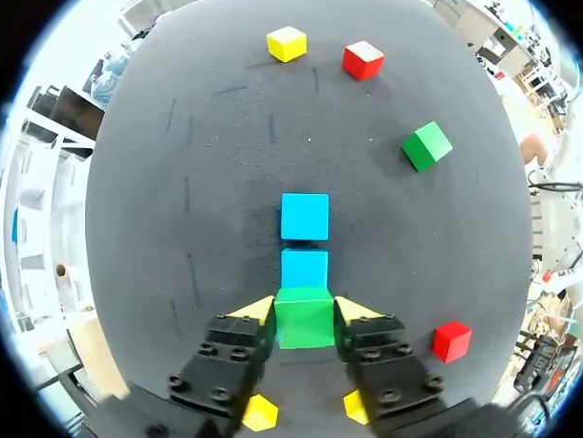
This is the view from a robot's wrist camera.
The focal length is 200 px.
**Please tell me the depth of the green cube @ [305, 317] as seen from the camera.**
About 9.3 cm

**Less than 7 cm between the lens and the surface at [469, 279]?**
No

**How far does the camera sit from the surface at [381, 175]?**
About 15.6 cm

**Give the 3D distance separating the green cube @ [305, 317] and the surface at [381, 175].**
About 12.8 cm

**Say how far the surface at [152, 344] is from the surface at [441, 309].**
About 31.6 cm

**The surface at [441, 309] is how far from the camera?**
About 14.2 cm

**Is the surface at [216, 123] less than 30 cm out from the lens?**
Yes

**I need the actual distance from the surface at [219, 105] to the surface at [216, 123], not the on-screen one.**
About 2.3 cm

